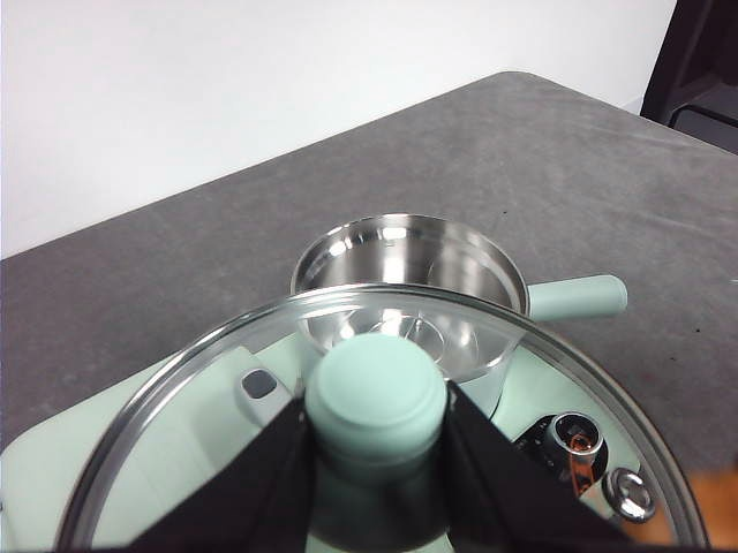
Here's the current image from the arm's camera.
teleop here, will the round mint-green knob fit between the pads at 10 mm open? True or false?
false

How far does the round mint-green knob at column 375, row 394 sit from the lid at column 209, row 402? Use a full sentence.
From the lid at column 209, row 402 to the round mint-green knob at column 375, row 394 it is 77 mm.

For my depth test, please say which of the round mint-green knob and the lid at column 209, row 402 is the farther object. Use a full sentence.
For the round mint-green knob versus the lid at column 209, row 402, the deeper object is the lid.

